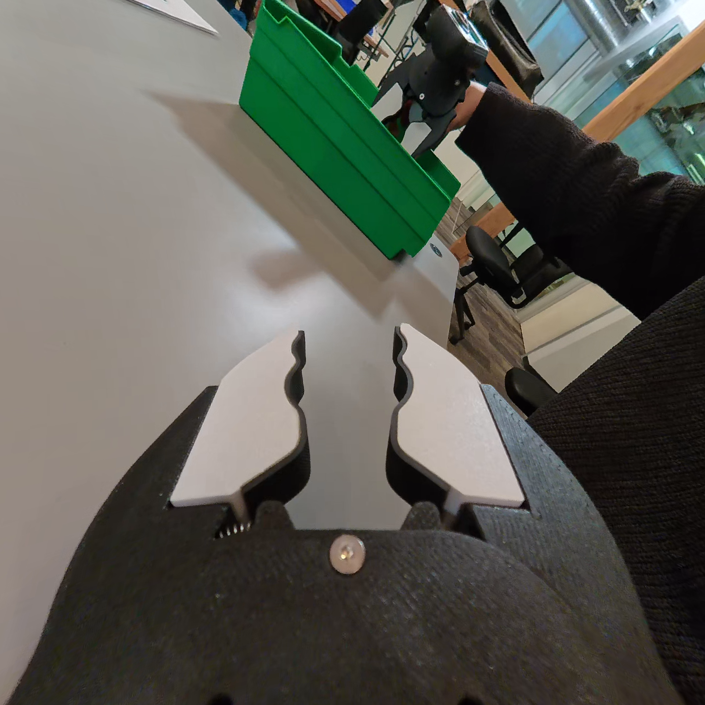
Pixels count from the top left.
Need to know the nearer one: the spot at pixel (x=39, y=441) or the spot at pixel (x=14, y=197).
When the spot at pixel (x=39, y=441) and the spot at pixel (x=14, y=197) are compared by distance to the camera, the closer is the spot at pixel (x=39, y=441).
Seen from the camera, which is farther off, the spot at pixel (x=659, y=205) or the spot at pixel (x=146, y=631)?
Of the spot at pixel (x=659, y=205) and the spot at pixel (x=146, y=631), the camera is farther from the spot at pixel (x=659, y=205).
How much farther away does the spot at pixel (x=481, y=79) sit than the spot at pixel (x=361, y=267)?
In this image, the spot at pixel (x=481, y=79) is behind the spot at pixel (x=361, y=267) by roughly 93.3cm.
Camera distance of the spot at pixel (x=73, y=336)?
As far as I can tell, the spot at pixel (x=73, y=336) is 13.2cm from the camera.
